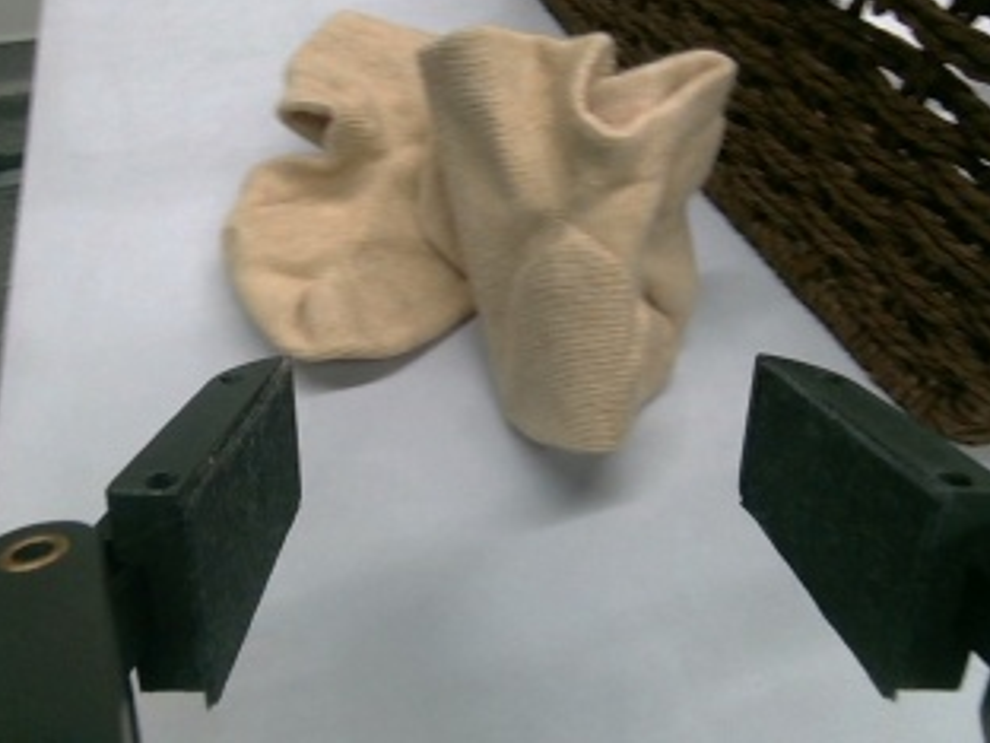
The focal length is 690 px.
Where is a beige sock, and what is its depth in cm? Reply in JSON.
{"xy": [579, 144], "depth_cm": 13.8}
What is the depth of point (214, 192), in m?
0.213
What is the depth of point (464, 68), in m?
0.144
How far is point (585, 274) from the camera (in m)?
0.135
